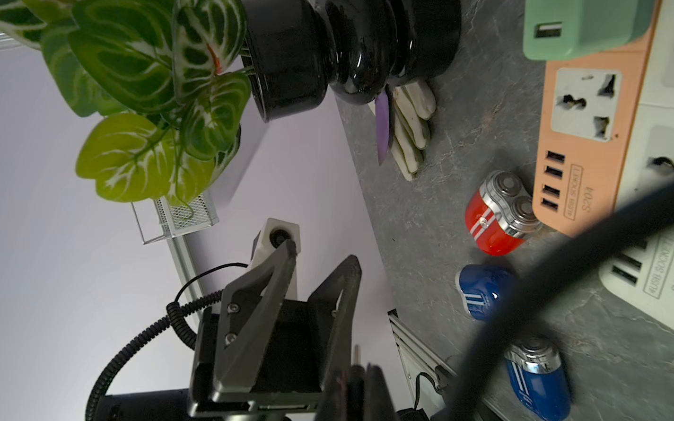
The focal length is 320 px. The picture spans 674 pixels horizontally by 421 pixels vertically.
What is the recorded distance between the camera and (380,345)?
0.767 m

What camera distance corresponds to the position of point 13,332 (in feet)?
1.951

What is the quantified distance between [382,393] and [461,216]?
30.0 cm

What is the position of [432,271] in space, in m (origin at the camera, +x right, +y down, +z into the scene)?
(0.143, 0.083, 0.467)

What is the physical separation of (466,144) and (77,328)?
0.734 m

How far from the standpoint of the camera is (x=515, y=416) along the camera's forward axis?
37.3 cm

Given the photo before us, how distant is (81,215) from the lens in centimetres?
60.8

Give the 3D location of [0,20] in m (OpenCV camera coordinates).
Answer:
(-0.162, -0.086, 0.160)

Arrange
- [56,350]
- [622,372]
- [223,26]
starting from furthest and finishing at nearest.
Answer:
[56,350], [622,372], [223,26]

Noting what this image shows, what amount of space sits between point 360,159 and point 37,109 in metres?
0.581

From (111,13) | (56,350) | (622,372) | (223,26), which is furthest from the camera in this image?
(56,350)

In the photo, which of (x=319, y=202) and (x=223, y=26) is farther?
(x=319, y=202)

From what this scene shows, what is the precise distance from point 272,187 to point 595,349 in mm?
578

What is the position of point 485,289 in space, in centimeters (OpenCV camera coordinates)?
(14.4, 7.1, 30.2)

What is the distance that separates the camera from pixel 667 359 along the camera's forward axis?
191 mm

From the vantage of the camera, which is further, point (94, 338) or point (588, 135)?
point (94, 338)

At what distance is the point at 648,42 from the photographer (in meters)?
0.131

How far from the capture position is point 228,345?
17.9cm

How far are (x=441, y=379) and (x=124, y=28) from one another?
59.2 cm

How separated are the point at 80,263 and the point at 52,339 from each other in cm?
13.8

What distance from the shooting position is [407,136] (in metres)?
0.393

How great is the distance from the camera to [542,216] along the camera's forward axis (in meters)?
0.211

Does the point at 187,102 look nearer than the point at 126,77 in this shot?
No
